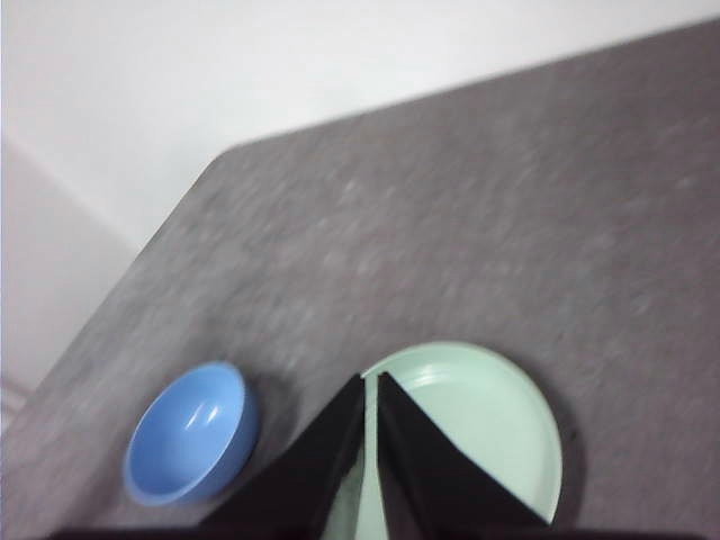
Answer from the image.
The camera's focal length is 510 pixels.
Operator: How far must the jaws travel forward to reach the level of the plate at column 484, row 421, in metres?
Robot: Still 0.214 metres.
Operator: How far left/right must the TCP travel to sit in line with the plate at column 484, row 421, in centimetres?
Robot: It comes to 8.7 centimetres right.
